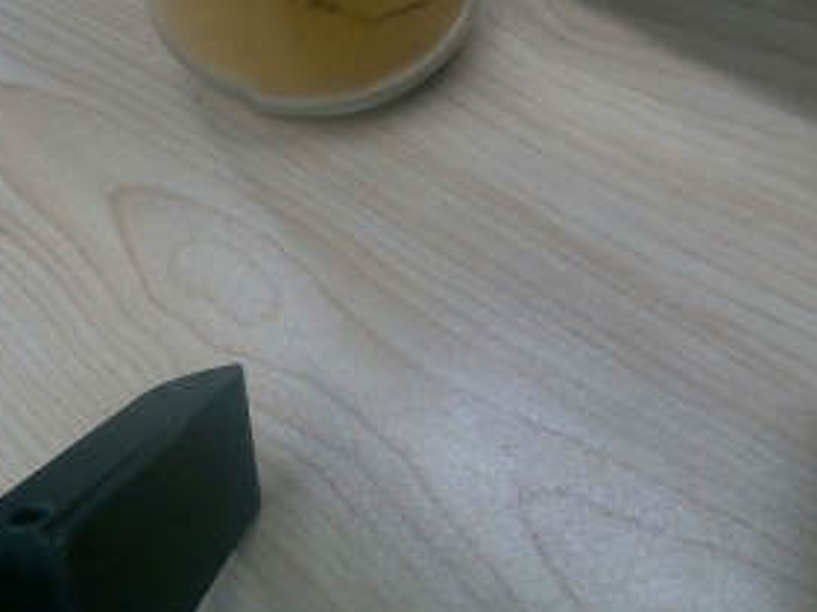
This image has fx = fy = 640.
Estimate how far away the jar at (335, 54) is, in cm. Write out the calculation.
True span ~ 4.9 cm
Edges: (174, 54), (449, 54)
Span in pixels = 449 - 174 = 275 px
Depth = focal length * true span / span in pixels = 640 * 4.9 / 275 = 11.4 cm
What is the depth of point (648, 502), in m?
0.092
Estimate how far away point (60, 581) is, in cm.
5.3
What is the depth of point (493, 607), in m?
0.086
